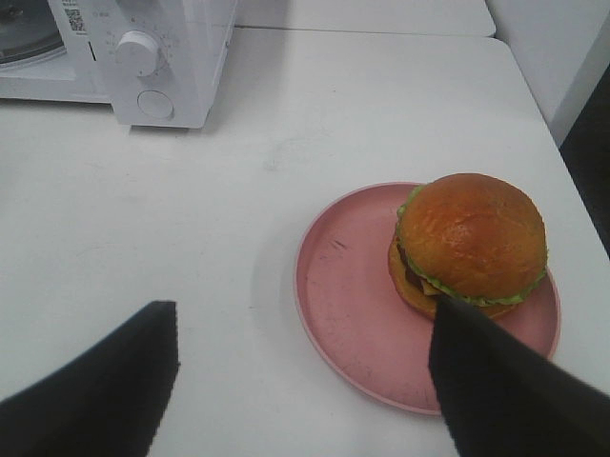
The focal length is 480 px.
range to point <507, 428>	0.083 meters
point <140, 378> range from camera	0.095 meters
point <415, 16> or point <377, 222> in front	point <377, 222>
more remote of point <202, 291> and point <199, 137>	point <199, 137>
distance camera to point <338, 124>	0.555 meters
